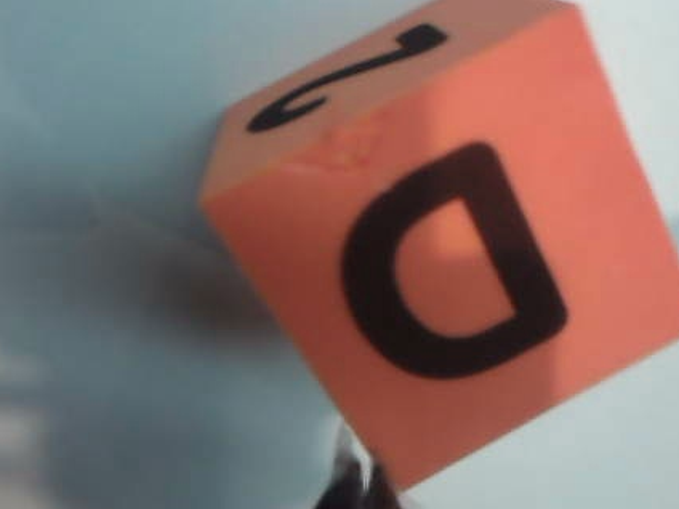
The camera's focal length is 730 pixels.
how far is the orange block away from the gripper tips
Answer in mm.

The fingertips are 38 millimetres from the orange block.

